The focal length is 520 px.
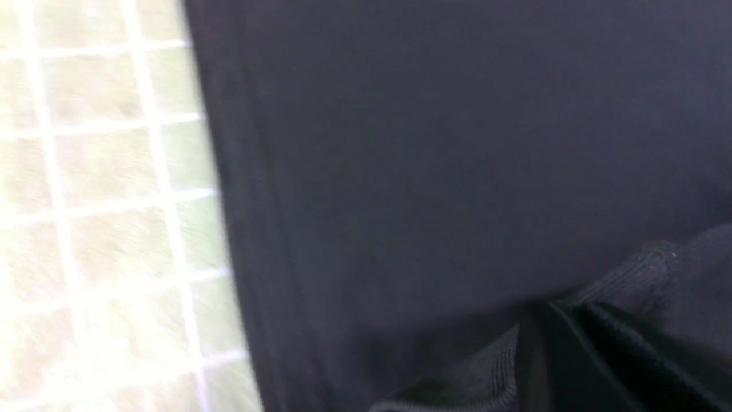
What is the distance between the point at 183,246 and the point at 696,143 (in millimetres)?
284

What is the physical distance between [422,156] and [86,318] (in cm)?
16.9

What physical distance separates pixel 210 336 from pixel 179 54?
0.436 ft

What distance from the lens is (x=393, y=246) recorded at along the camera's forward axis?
9.93 inches

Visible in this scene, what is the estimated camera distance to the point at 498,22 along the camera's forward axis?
286mm

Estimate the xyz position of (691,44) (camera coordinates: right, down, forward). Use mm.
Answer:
(191, -99, 306)

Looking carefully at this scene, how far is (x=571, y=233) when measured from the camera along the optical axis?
0.274m

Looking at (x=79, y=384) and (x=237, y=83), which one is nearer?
(x=79, y=384)

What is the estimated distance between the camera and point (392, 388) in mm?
245

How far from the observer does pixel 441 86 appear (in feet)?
0.878

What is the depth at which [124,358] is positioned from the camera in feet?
0.735

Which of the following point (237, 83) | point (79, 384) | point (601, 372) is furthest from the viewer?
point (237, 83)

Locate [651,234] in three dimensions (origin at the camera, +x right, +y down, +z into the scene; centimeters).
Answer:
(15.5, 1.2, 28.4)

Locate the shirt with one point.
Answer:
[629,275]

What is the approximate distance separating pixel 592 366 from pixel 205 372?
0.181m

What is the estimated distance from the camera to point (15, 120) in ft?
0.746

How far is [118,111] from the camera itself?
237 mm
